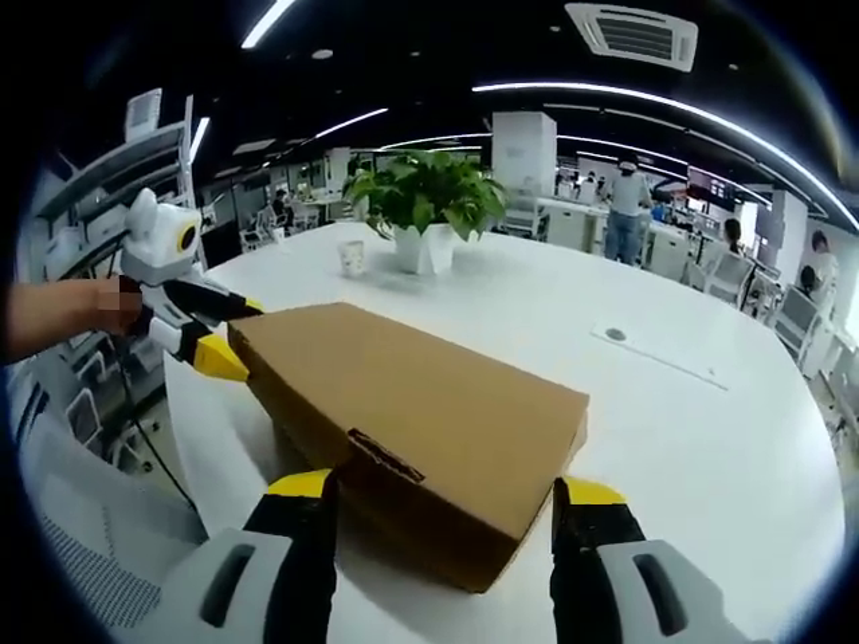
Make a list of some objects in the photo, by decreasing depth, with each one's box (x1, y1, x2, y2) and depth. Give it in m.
gray mesh chair: [289, 200, 319, 235]; 4.565 m
gray mesh chair: [502, 189, 545, 240]; 2.951 m
paper cup: [338, 240, 364, 278]; 0.665 m
green potted plant: [344, 152, 505, 274]; 0.498 m

